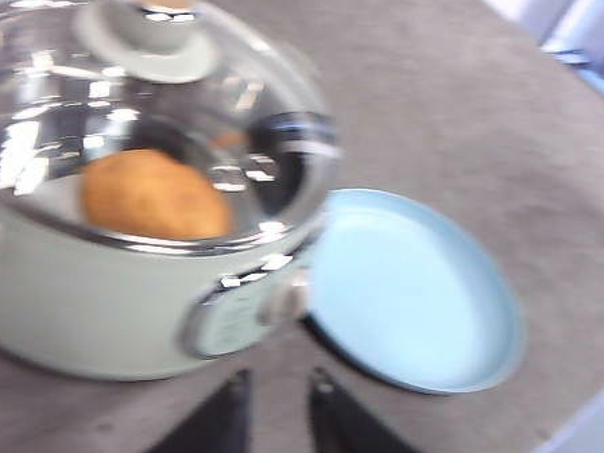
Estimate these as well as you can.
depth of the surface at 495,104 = 807 mm
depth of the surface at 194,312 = 300 mm
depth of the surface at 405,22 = 880 mm
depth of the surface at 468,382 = 442 mm
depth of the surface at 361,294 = 477 mm
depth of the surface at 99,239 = 259 mm
